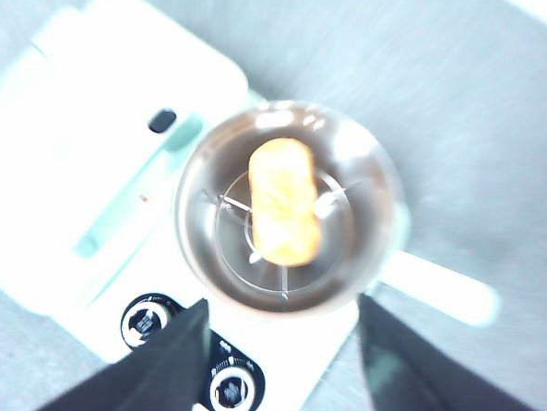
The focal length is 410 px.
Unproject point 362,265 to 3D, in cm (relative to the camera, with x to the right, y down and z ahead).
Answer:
(6.3, 4.2, 29.0)

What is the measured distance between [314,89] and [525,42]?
9.90 inches

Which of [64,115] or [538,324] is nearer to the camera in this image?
[64,115]

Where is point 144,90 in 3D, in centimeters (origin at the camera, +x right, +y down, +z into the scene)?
(-10.9, -9.7, 35.7)

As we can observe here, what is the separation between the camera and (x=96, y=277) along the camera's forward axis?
1.090ft

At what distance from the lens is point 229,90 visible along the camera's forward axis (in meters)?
0.36

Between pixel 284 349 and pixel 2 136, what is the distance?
0.955 feet

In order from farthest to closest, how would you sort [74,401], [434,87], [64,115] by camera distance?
[434,87] > [64,115] > [74,401]

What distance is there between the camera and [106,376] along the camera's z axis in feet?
0.26

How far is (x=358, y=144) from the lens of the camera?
287 mm

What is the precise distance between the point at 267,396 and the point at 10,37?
462mm

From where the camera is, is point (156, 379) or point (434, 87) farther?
point (434, 87)

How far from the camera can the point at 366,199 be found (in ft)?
1.00

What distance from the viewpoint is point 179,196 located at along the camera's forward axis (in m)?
0.28

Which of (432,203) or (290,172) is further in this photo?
(432,203)

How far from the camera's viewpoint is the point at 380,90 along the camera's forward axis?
461 millimetres

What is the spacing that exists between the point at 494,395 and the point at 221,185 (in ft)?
0.86

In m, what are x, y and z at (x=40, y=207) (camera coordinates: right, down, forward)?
(-0.184, 0.002, 0.334)

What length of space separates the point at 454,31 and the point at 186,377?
0.50 meters

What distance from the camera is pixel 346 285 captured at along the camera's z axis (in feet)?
0.94

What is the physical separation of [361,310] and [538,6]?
1.752ft

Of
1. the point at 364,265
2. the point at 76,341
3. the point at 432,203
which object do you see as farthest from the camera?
the point at 432,203

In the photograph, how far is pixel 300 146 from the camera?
303 millimetres
